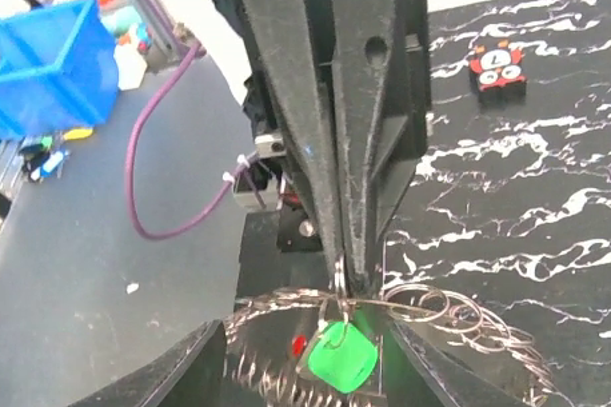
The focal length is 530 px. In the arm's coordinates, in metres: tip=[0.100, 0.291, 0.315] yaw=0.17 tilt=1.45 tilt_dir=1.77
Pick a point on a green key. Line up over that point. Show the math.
Green key: at (342, 358)
Where the gripper would land: (328, 368)
Error right in the picture ≈ 0.005 m
Error up in the picture ≈ 0.003 m
Picture right, in the arm's axes = (cos(yaw), sin(yaw)) = (cos(0.17), sin(0.17)) = (0.986, 0.169)
Picture up, in the arm's axes = (-sin(yaw), cos(yaw)) = (-0.169, 0.986)
Move = error right · picture right + error up · picture up = 0.005 · (0.986, 0.169) + 0.003 · (-0.169, 0.986) = (0.004, 0.004) m
Goal = tip + move = (0.100, 0.291) + (0.004, 0.004) = (0.104, 0.295) m
Length of the move = √(0.004² + 0.004²) = 0.006 m
Lined up already (within 0.02 m)? 0.006 < 0.02, so yes
